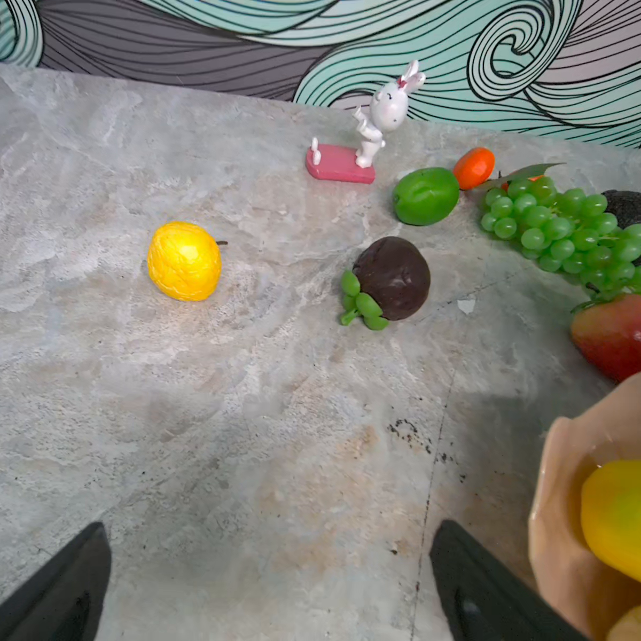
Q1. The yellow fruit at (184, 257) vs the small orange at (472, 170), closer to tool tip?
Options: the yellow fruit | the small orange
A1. the yellow fruit

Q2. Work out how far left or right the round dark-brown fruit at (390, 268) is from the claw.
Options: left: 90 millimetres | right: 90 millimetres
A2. right: 90 millimetres

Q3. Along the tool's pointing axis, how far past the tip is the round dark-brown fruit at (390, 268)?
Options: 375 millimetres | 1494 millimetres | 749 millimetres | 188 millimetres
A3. 188 millimetres

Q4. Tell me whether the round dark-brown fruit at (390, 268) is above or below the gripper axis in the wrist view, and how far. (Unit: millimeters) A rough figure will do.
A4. up: 8 millimetres

